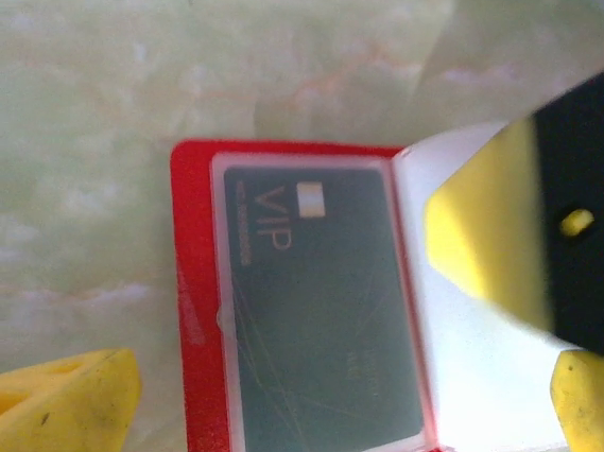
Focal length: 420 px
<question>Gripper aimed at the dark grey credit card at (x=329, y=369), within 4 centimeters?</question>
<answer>yes</answer>
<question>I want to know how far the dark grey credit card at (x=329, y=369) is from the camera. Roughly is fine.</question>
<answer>12 centimeters</answer>
